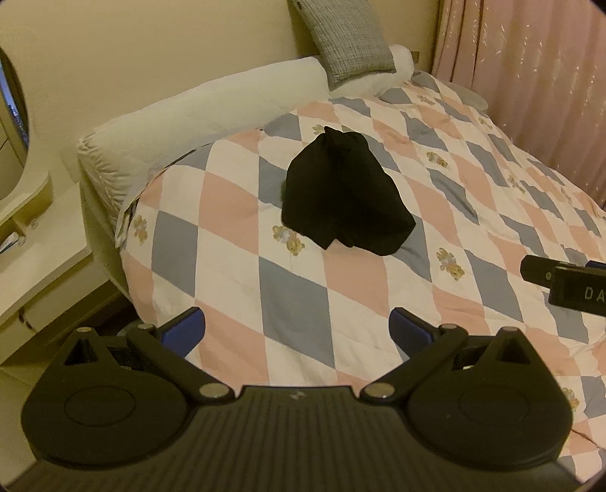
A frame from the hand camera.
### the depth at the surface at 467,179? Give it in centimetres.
About 72.8 cm from the camera.

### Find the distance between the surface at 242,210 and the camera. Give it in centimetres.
56.6 cm.

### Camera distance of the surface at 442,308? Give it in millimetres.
It's about 515 mm away.

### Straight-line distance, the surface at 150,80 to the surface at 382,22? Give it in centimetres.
The distance is about 119.2 cm.

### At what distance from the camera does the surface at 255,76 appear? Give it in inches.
I'd say 31.8 in.

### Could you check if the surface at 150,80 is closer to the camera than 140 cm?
Yes.

